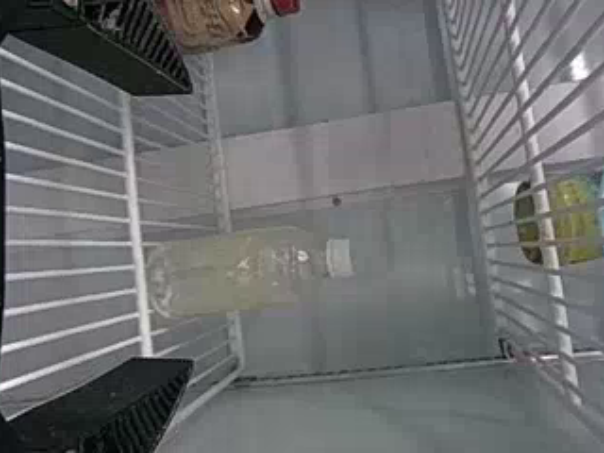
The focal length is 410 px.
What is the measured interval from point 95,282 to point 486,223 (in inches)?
18.47

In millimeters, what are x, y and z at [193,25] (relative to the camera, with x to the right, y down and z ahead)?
(-85, -161, 336)

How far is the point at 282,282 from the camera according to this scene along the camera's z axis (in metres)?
0.30

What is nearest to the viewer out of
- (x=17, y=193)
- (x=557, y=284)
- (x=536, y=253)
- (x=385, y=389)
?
(x=557, y=284)

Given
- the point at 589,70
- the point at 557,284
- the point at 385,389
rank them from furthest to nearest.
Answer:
the point at 589,70 → the point at 385,389 → the point at 557,284

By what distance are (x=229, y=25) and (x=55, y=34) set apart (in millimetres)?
233

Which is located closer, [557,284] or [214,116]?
[557,284]

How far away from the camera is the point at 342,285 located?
468 millimetres

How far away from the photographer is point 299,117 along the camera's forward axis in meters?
0.48

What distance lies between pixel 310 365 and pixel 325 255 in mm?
213

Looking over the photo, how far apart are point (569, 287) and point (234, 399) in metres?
0.36

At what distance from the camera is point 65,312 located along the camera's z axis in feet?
1.84

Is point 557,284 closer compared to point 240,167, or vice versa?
point 557,284

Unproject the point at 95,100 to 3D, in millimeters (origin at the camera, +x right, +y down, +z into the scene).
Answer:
(-254, -156, 537)

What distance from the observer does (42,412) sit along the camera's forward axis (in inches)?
5.19

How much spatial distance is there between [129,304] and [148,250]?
24.6cm

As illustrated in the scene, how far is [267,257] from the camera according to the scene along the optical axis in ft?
1.00

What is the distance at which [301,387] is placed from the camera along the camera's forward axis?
1.324 ft

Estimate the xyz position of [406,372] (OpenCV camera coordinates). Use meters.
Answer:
(0.103, 0.143, 0.391)

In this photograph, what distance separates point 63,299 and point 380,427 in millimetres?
447

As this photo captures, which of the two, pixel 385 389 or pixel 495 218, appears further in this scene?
pixel 495 218

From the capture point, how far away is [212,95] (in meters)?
0.49

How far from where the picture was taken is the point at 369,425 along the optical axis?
0.957ft
